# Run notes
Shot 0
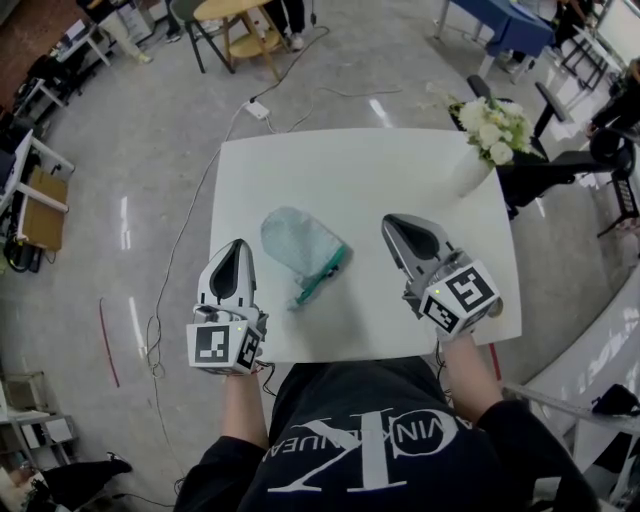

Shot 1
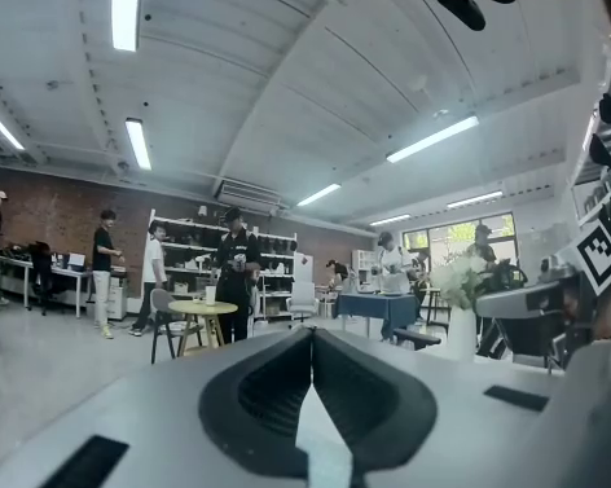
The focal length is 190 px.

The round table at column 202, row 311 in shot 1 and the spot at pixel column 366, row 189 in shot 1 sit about 12.6 ft from each other.
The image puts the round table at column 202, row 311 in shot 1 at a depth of 4.5 ft.
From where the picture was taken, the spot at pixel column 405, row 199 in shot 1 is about 14.4 ft away.
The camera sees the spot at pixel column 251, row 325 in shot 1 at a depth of 11.9 ft.
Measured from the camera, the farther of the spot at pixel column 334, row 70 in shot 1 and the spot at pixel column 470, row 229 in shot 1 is the spot at pixel column 470, row 229 in shot 1.
